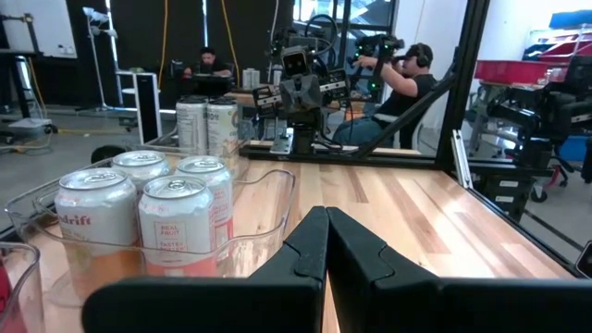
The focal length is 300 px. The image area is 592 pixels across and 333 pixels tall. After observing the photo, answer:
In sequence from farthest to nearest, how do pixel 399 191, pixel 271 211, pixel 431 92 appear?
pixel 431 92 → pixel 399 191 → pixel 271 211

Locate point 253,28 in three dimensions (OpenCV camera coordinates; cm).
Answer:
(-59.1, -187.8, 394.2)

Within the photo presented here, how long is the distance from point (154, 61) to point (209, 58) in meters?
0.823

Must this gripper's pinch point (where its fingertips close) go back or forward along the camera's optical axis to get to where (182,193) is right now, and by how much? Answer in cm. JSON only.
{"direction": "forward", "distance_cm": 16.1}

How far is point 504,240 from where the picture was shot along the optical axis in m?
0.484

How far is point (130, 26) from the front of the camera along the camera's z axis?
3.982m

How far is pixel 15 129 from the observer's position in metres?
3.588

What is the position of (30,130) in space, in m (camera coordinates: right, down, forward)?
(-3.298, -0.486, 3.652)

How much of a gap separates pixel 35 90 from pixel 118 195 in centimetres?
552.3

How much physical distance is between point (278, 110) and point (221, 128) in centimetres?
12.0

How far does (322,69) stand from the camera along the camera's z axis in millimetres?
624

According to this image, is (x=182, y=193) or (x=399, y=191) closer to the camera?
(x=182, y=193)

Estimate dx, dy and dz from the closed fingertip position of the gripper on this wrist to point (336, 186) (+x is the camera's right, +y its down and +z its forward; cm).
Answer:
(7.2, 1.6, 54.8)

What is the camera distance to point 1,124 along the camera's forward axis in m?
3.658

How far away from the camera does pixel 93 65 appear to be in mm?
4236

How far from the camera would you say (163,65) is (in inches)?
161.20

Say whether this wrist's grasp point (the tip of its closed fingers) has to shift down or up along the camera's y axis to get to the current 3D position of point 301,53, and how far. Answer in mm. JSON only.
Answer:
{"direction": "up", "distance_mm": 242}

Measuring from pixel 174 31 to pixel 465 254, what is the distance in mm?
4480

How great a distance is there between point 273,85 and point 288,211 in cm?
25.5

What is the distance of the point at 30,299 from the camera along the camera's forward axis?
0.687 ft

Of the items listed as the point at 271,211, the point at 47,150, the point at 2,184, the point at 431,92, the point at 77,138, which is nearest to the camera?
the point at 271,211

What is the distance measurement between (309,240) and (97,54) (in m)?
5.208

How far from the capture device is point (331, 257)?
89mm

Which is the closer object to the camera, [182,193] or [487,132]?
[182,193]

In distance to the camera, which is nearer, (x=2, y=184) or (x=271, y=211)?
(x=271, y=211)

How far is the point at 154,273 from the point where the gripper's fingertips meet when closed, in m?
0.245

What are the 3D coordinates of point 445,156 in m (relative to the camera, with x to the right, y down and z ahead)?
(0.389, -0.036, 0.791)
